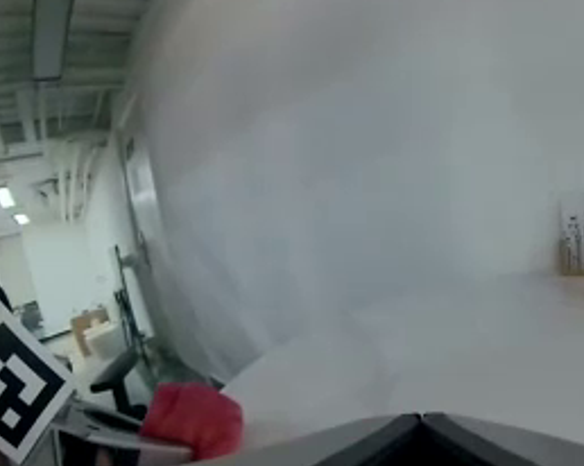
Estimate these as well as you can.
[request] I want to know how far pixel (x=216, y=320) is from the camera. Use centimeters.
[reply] 174.6 centimeters
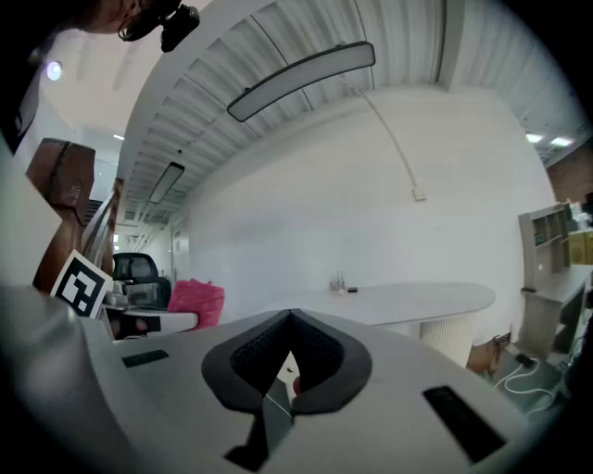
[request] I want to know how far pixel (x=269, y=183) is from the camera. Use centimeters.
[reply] 126.8 centimeters
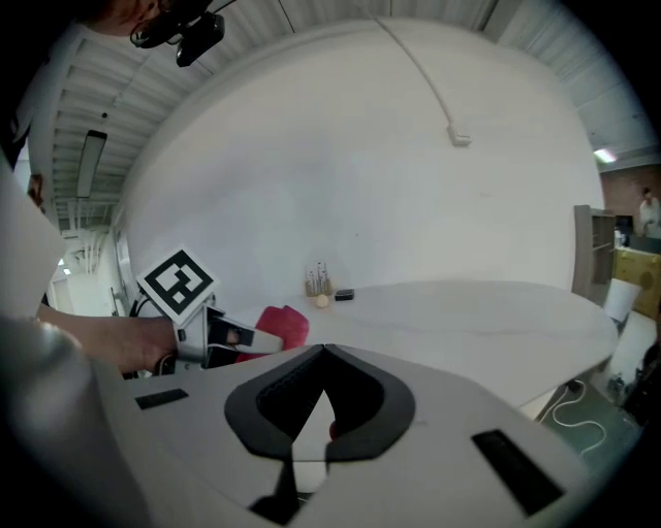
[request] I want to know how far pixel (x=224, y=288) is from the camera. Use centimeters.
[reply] 72.1 centimeters
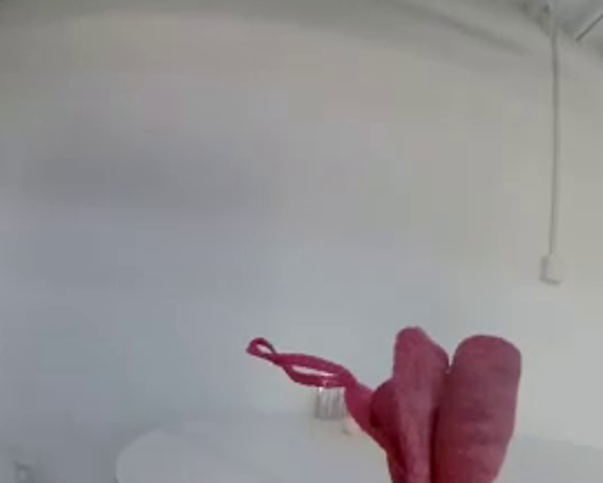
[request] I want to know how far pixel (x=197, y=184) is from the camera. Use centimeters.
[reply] 102.5 centimeters
